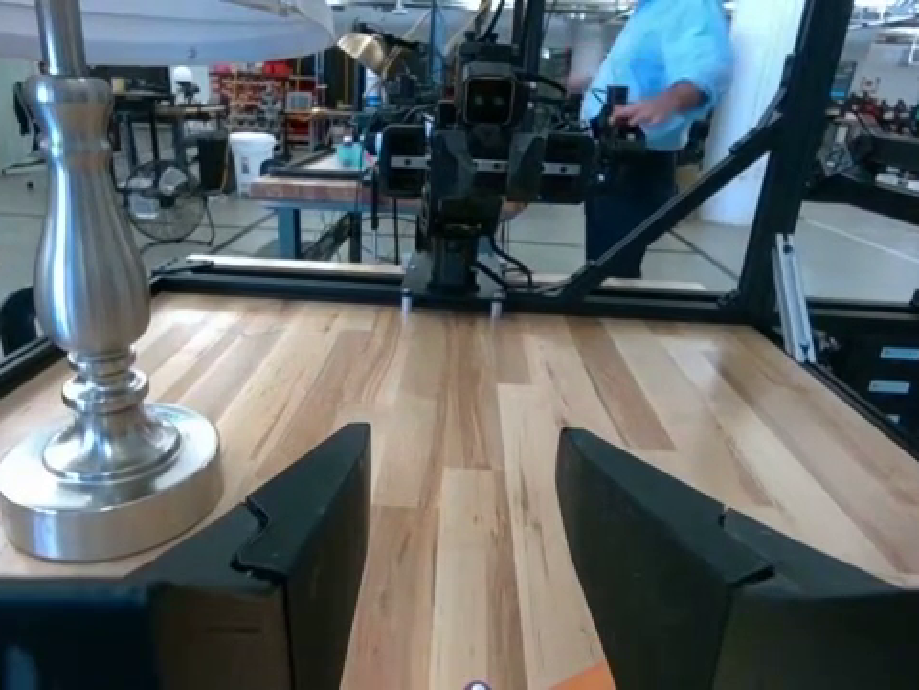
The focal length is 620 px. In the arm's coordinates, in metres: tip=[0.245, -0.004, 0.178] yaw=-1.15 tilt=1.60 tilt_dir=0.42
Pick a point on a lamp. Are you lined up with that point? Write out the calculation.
Lamp: pixel (112, 482)
Spot straight below the gripper: below the picture
Gap right in the picture ≈ -0.184 m
Gap up in the picture ≈ 0.218 m
Picture right, in the arm's axes = (cos(yaw), sin(yaw)) = (cos(-1.15), sin(-1.15)) = (0.408, -0.913)
Picture up, in the arm's axes = (-sin(yaw), cos(yaw)) = (0.913, 0.408)
Move = gap right × picture right + gap up × picture up = -0.184 × (0.408, -0.913) + 0.218 × (0.913, 0.408) = (0.124, 0.257) m
New position = tip + move = (0.245, -0.004) + (0.124, 0.257) = (0.369, 0.253) m
Length of the move = √(0.124² + 0.257²) = 0.285 m
Lined up (within 0.02 m)? 0.285 ≥ 0.02, so no
